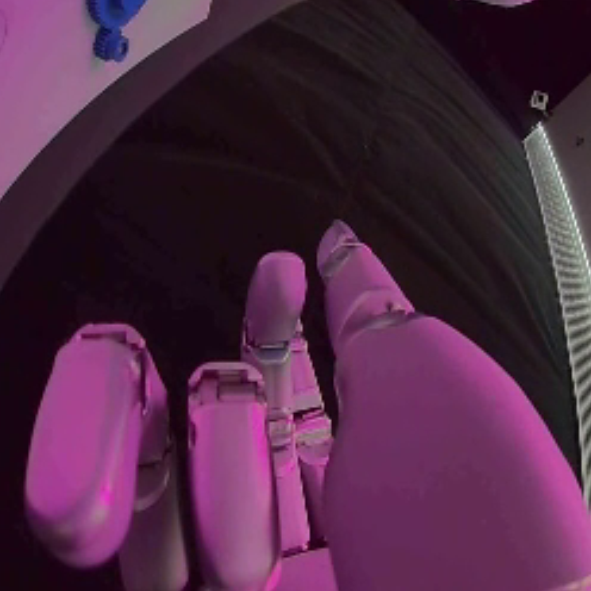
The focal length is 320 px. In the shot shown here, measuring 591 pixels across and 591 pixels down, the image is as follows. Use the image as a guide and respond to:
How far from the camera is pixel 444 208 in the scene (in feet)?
4.014

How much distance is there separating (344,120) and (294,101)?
0.200 m

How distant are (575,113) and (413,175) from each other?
6.644 ft

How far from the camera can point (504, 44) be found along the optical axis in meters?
2.045

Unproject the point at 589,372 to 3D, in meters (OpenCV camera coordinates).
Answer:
(1.375, 0.249, 1.076)

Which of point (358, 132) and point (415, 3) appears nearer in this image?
point (358, 132)

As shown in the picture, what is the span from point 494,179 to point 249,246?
4.966 ft

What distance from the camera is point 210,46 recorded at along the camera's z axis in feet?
1.253

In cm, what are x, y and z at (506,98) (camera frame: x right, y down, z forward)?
(176.9, -149.3, 230.3)

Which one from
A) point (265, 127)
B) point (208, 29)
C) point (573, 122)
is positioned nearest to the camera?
point (208, 29)

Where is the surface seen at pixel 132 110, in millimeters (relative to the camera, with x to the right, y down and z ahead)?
(-171, -154, 302)

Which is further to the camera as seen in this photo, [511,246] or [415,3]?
[415,3]

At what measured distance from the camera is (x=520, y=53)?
2.029 meters

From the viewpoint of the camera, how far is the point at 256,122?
973 mm

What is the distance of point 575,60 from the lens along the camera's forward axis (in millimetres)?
1799

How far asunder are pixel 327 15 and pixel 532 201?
1594mm

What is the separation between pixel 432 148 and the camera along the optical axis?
4.486 ft

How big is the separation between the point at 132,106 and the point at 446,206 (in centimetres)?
123.7

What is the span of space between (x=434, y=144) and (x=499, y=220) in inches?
17.97

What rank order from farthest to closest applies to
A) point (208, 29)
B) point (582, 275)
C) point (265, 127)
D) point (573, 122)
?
point (573, 122)
point (582, 275)
point (265, 127)
point (208, 29)

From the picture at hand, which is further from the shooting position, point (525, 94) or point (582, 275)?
point (525, 94)

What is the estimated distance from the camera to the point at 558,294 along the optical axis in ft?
4.626

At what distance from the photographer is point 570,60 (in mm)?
1823
